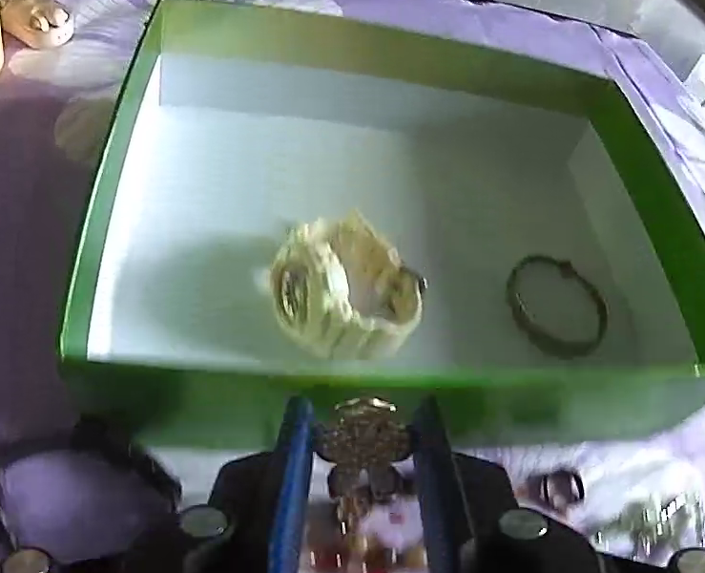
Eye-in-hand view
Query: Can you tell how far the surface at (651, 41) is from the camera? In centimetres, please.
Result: 177.4
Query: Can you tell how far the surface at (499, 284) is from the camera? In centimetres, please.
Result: 30.0
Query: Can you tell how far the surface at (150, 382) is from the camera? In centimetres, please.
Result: 16.3
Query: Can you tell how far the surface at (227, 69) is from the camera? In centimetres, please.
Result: 30.4
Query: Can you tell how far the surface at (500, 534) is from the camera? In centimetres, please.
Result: 7.8
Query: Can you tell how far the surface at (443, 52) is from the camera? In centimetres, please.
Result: 30.5
